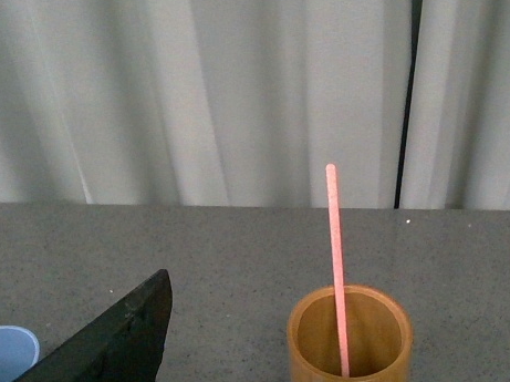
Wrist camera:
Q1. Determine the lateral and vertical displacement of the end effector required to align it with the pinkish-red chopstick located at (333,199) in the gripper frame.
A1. right by 0.9cm / down by 9.2cm

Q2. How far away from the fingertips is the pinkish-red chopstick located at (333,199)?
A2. 20.4cm

